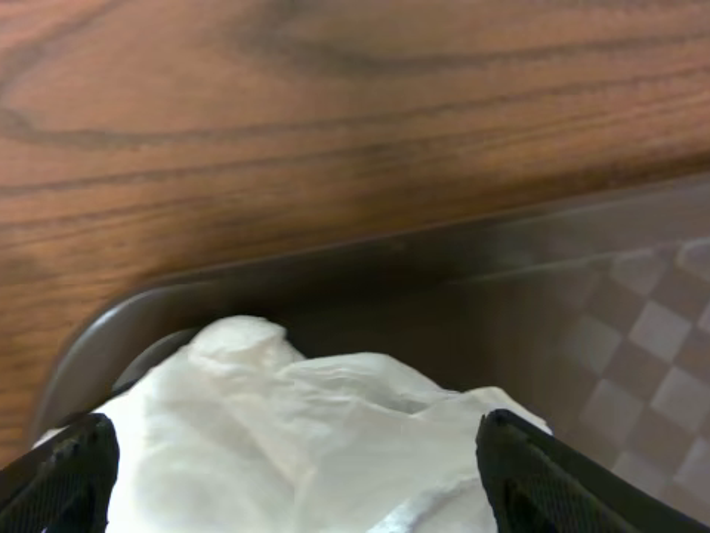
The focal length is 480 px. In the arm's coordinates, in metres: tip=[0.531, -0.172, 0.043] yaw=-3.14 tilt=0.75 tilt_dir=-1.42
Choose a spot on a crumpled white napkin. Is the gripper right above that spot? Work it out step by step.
Crumpled white napkin: at (309, 422)
Going straight down, the gripper lands at: (312, 428)
Error right in the picture ≈ 0.000 m
Error up in the picture ≈ 0.002 m
Picture right, in the arm's axes = (cos(yaw), sin(yaw)) = (cos(-3.14), sin(-3.14)) = (-1.000, -0.002)
Picture up, in the arm's axes = (-sin(yaw), cos(yaw)) = (0.002, -1.000)
Move = error right * picture right + error up * picture up = 0.000 * (-1.000, -0.002) + 0.002 * (0.002, -1.000) = (0.000, -0.002) m
New position = tip + move = (0.531, -0.172) + (0.000, -0.002) = (0.531, -0.174) m
Distance to move = sqrt(0.000^2 + (-0.002)^2) = 0.002 m
Lined up (within 0.02 m)? 0.002 < 0.02, so yes
